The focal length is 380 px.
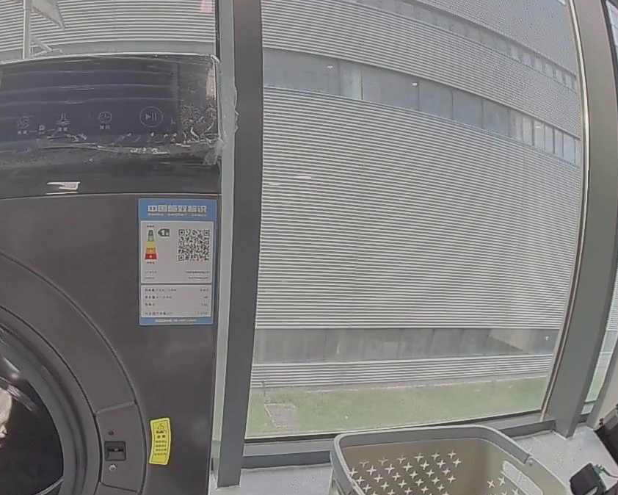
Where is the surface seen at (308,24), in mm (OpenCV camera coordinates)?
(34, -586, 1008)

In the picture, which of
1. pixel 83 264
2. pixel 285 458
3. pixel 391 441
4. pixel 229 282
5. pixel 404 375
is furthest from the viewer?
pixel 404 375

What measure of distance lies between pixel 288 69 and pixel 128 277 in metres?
0.858

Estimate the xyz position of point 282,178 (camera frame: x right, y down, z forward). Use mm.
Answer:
(-64, -176, 1018)

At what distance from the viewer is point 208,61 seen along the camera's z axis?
0.324 m

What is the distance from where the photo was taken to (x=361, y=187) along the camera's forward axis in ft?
3.644

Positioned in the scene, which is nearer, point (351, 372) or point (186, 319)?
point (186, 319)

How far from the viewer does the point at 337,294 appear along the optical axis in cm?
111.8

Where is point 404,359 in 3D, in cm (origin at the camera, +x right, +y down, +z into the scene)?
(31.9, 34.4, 125.0)

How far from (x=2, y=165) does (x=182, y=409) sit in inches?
10.80

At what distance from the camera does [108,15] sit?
32.51 inches

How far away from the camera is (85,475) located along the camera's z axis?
0.293 meters

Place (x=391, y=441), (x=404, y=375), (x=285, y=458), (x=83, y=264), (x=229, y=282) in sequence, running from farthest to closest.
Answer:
1. (x=404, y=375)
2. (x=285, y=458)
3. (x=229, y=282)
4. (x=391, y=441)
5. (x=83, y=264)

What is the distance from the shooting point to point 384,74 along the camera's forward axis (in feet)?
3.661

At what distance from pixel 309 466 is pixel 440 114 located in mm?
1124

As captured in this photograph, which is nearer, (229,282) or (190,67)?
(190,67)

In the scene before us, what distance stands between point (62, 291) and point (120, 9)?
887mm

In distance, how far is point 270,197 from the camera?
3.332ft

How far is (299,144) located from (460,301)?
28.96 inches

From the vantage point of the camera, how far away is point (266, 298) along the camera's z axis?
3.385 feet

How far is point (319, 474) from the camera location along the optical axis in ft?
3.395

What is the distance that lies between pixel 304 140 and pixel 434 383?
2.958ft
